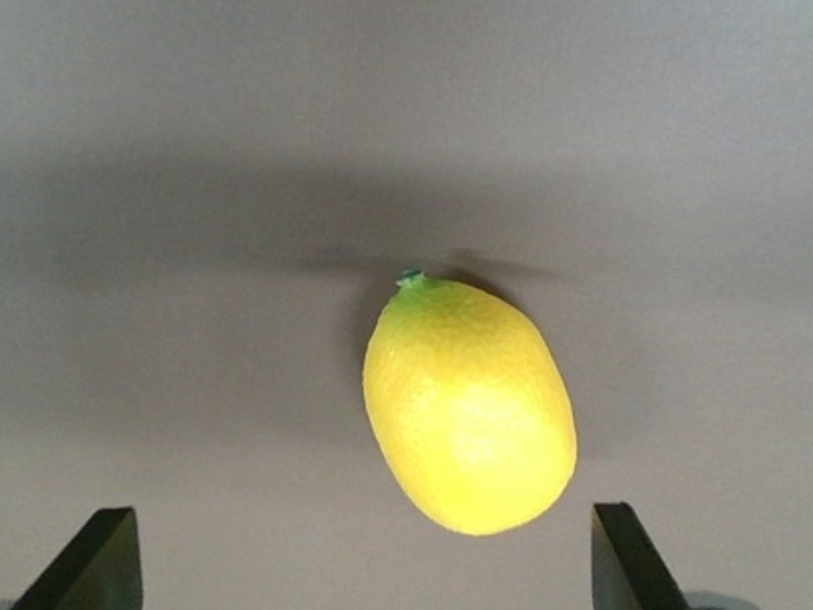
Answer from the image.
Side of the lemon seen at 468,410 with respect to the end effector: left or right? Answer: It's right for the lemon seen at 468,410.
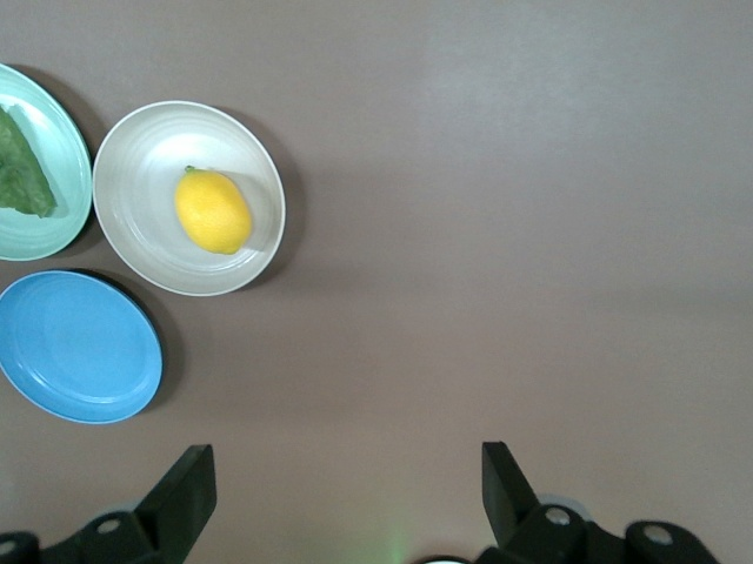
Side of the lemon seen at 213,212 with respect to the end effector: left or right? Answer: It's left for the lemon seen at 213,212.
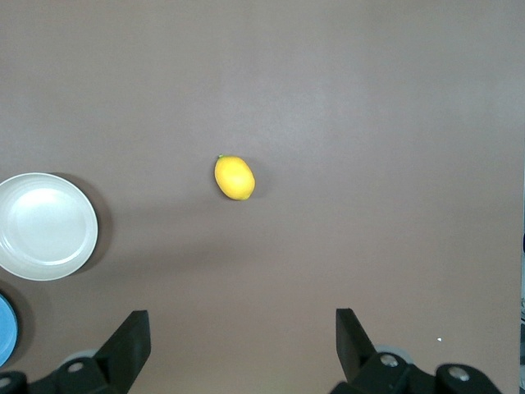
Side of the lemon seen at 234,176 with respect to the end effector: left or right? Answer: It's left for the lemon seen at 234,176.
